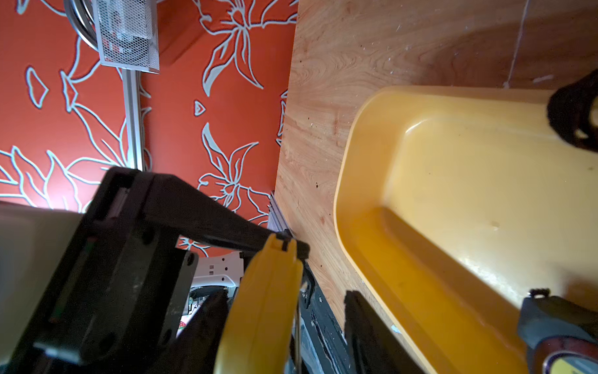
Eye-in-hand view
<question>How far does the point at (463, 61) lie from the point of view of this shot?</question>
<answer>It's roughly 19.9 centimetres from the lens.</answer>
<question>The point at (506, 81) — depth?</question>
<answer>17.0 centimetres, roughly.</answer>
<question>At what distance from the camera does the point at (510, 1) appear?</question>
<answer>The camera is 16.8 centimetres from the point at (510, 1).</answer>
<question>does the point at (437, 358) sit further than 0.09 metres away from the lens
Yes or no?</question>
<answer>Yes.</answer>
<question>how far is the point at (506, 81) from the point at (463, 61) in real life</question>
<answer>That's roughly 4.3 centimetres.</answer>
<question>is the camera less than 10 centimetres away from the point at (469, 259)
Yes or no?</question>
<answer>No.</answer>
